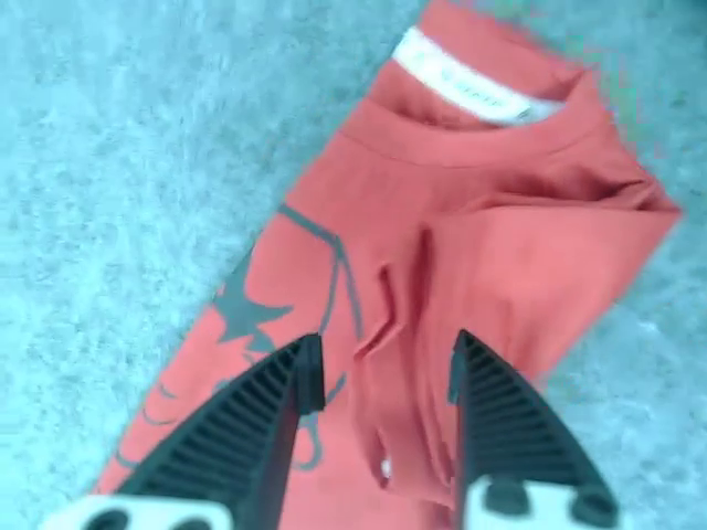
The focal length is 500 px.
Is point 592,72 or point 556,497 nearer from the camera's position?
point 556,497

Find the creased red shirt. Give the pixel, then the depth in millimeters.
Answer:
[475,221], 178 millimeters

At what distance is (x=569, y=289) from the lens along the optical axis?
0.174 meters

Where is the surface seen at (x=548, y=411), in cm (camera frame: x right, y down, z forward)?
(3.8, 2.8, 9.6)

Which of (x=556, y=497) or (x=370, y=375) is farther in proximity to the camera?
(x=370, y=375)

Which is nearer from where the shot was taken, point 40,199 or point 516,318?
point 516,318

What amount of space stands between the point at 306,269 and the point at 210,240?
0.047 meters

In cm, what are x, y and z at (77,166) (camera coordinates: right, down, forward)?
(-12.5, -4.6, 23.0)

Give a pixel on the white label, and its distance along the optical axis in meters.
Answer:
(464, 89), 0.195 meters

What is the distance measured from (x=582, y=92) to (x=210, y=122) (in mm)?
151

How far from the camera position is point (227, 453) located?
0.089 metres

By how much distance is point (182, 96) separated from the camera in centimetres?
21.9

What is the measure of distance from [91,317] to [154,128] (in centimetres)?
9.3

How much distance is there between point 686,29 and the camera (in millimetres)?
186

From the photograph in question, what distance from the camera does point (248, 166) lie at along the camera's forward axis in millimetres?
217

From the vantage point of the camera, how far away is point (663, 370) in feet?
0.646

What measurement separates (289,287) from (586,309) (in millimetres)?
115

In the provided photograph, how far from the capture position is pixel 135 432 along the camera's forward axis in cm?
23.5

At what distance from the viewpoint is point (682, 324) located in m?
0.194
